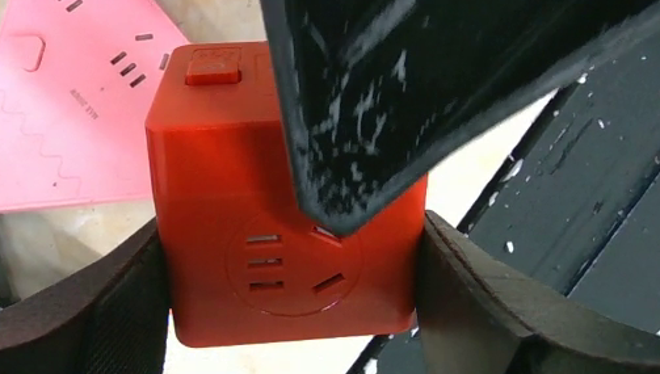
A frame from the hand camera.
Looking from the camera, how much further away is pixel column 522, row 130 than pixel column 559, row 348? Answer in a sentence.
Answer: Measured from the camera, pixel column 522, row 130 sits behind pixel column 559, row 348 by 22.2 cm.
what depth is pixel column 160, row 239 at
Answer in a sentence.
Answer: Pixel column 160, row 239 has a depth from the camera of 12.1 cm.
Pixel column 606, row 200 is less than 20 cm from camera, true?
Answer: no
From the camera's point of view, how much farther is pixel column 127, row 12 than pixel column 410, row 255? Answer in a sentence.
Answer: Seen from the camera, pixel column 127, row 12 lies further off than pixel column 410, row 255 by about 10.7 cm.
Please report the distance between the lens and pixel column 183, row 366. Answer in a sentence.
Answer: Seen from the camera, pixel column 183, row 366 lies at a depth of 29.3 cm.
